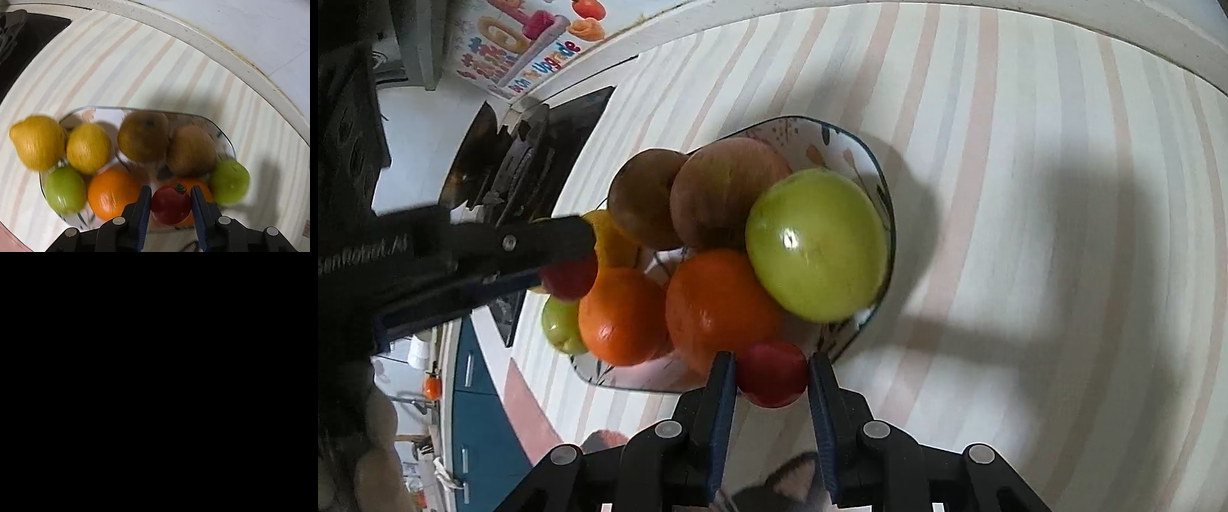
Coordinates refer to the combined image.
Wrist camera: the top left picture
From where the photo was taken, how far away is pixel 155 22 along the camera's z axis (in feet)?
0.960

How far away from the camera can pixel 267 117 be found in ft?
0.976

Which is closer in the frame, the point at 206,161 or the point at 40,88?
the point at 206,161

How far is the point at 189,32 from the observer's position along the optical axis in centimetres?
28.1

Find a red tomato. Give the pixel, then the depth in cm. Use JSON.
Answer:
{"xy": [171, 204], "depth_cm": 10.2}

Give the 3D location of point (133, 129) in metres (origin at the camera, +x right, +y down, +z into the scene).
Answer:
(-0.022, 0.003, 0.165)

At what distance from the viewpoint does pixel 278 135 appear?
11.49 inches

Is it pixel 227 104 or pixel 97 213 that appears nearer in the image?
pixel 97 213

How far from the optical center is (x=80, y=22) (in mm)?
285

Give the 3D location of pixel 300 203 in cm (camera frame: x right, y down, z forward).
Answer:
(37.5, 18.6, 25.6)

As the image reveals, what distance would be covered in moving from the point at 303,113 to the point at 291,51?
17.9 cm

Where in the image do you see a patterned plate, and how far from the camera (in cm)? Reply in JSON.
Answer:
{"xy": [222, 136], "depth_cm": 22.8}

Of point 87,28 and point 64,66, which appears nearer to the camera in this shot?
point 64,66

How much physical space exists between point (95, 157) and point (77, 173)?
3.1cm

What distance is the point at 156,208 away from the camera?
105 mm

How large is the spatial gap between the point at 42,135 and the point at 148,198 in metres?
0.119

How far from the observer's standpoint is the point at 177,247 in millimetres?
191

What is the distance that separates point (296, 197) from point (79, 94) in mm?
519

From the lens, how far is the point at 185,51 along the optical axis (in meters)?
0.301
